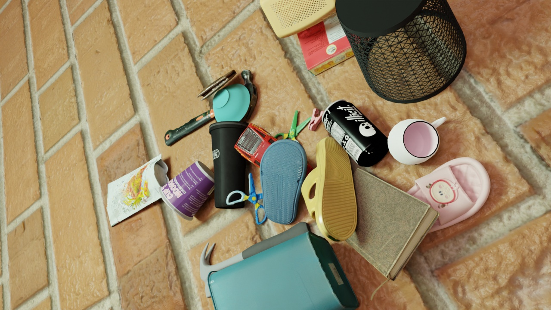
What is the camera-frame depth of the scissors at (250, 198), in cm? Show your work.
Edge pixels: (232, 191), (263, 222)
Actual span across the view ~ 10.6 cm
Span in pixels = sqrt((263 - 232)**2 + (222 - 191)**2) = 44 px
Focal length ~ 390 px
Distance from the camera = focal length * actual span / span in pixels = 390 * 10.6 / 44 = 94.0 cm
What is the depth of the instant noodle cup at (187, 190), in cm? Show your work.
Edge pixels: (206, 166), (171, 209)
Actual span across the view ~ 14.5 cm
Span in pixels = sqrt((206 - 171)**2 + (209 - 166)**2) = 55 px
Distance from the camera = focal length * actual span / span in pixels = 390 * 14.5 / 55 = 102.8 cm
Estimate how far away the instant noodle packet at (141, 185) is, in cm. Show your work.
Edge pixels: (106, 207), (167, 172)
Actual span across the view ~ 21.1 cm
Span in pixels = sqrt((167 - 106)**2 + (207 - 172)**2) = 70 px
Distance from the camera = focal length * actual span / span in pixels = 390 * 21.1 / 70 = 117.6 cm
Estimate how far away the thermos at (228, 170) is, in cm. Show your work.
Edge pixels: (228, 121), (228, 208)
Actual span across the view ~ 21.9 cm
Span in pixels = 208 - 121 = 87 px
Distance from the camera = focal length * actual span / span in pixels = 390 * 21.9 / 87 = 98.2 cm
